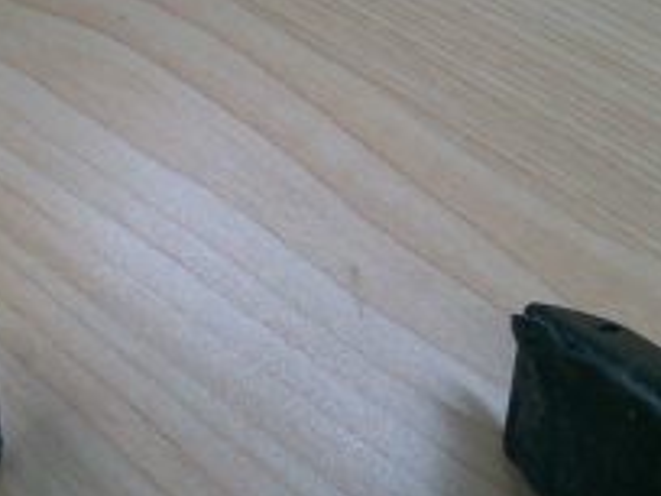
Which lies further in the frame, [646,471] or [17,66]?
[17,66]

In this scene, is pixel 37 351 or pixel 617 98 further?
pixel 617 98

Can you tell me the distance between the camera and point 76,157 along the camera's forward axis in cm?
12.7

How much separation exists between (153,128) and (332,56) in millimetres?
42

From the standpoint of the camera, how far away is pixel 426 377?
116mm

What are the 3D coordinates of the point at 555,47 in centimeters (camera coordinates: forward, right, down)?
(16.5, 4.6, -4.2)

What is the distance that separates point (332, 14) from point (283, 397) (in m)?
0.090

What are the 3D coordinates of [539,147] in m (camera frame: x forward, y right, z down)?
(0.148, 0.039, -0.019)

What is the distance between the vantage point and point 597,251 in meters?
0.136

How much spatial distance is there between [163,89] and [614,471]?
0.340ft

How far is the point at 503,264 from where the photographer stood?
0.429 ft

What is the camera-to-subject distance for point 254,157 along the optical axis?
13.4 cm

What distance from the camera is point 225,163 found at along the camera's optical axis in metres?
0.132

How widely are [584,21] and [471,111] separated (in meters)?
0.042

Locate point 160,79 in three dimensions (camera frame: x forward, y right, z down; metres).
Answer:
(0.141, -0.034, -0.034)

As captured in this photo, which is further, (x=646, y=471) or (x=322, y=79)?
(x=322, y=79)

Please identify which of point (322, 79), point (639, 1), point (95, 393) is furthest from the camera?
point (639, 1)

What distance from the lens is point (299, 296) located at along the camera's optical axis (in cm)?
11.9

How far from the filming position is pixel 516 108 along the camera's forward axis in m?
0.153

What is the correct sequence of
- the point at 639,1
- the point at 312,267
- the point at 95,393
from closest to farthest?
1. the point at 95,393
2. the point at 312,267
3. the point at 639,1

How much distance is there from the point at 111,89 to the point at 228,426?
73mm

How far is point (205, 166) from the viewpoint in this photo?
131 millimetres

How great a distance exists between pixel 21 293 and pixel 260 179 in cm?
4.8
